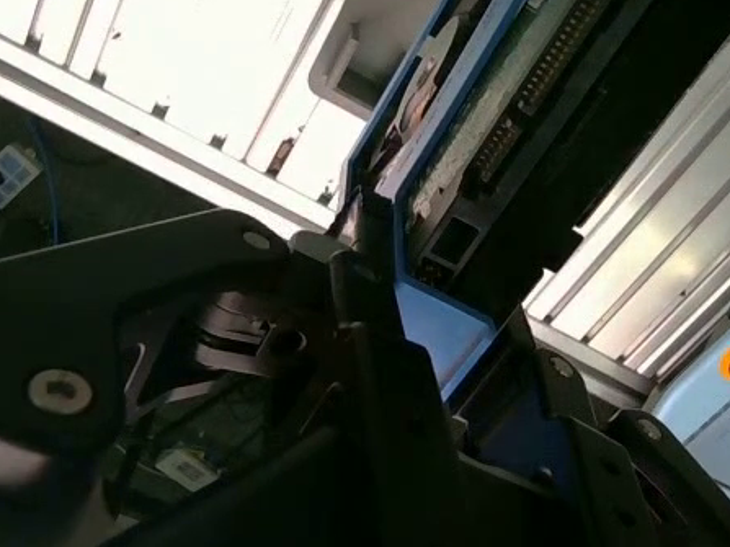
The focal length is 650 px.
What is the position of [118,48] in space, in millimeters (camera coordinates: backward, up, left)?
(-398, 136, 149)

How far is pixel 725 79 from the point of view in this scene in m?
0.409

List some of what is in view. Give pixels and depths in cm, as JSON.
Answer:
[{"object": "disk", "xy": [500, 92], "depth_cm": 12.5}]

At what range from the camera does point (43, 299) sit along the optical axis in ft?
0.266

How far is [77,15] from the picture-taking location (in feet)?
1.271

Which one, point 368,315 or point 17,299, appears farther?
point 368,315

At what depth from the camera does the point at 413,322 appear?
12.9cm

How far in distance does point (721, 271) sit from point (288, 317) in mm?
464

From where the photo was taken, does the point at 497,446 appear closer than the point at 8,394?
No

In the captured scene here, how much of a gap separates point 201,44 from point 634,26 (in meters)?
0.337

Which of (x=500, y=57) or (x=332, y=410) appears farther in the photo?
(x=500, y=57)

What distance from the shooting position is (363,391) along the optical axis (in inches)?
3.38

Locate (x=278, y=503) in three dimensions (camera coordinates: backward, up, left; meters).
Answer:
(-0.073, -0.026, 0.010)

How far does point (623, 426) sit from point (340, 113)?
0.331 m

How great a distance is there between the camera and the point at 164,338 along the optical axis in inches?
3.92

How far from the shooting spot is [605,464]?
0.318 feet

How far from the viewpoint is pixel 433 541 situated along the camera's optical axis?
0.068 m

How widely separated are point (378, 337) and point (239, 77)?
34.5 cm
